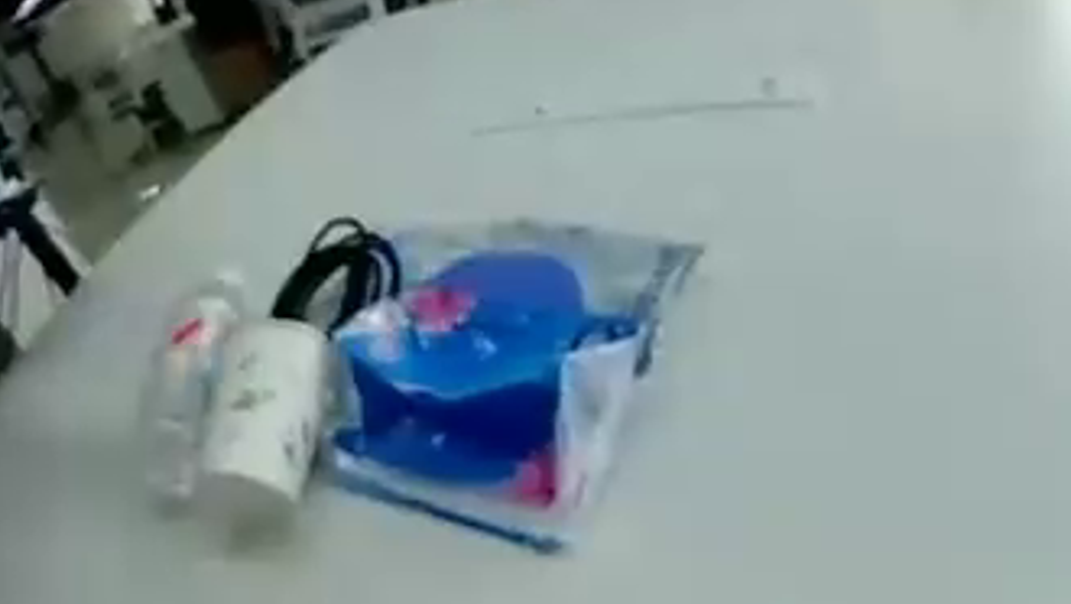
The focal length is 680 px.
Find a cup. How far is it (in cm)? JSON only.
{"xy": [270, 404], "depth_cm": 30.4}
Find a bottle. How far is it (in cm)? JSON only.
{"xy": [189, 349], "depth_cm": 36.7}
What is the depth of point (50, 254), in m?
0.757
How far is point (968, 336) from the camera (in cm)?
25.1
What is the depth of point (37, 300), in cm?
173.3
